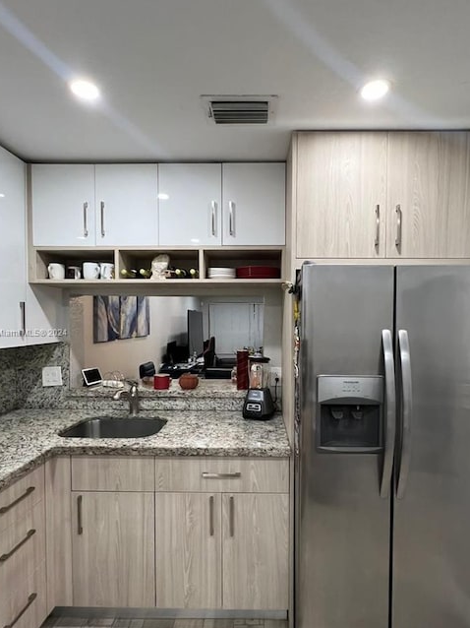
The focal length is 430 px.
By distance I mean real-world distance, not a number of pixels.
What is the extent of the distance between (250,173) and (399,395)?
148cm

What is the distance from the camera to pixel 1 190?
230 centimetres

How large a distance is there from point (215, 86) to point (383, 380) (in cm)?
138

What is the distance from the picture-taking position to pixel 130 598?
82.1 inches

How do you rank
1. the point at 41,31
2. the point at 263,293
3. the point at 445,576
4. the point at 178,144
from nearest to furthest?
the point at 41,31 < the point at 445,576 < the point at 178,144 < the point at 263,293

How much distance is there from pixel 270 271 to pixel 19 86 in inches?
58.3

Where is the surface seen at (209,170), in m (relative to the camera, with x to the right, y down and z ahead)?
(-0.14, -0.82, 2.50)

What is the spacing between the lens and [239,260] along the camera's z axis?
283cm

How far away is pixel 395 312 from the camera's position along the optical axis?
5.88 ft

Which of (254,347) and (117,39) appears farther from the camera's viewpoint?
(254,347)

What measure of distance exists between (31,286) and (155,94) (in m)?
1.39

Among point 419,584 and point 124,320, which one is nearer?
point 419,584

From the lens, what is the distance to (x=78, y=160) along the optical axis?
2550 millimetres

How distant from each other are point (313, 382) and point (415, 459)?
0.55 metres

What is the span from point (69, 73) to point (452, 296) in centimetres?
175

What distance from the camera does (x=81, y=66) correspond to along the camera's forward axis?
161 centimetres

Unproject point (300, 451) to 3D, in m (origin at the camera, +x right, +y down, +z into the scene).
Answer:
(0.29, 0.60, 1.83)

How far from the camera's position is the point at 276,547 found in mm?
2043

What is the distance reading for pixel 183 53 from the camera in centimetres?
153

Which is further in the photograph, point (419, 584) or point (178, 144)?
point (178, 144)

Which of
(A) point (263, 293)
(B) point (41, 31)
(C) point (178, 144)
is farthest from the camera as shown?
(A) point (263, 293)

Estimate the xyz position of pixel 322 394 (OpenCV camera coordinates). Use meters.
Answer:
(0.37, 0.34, 1.79)

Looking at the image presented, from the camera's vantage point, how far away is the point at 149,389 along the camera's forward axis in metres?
2.83
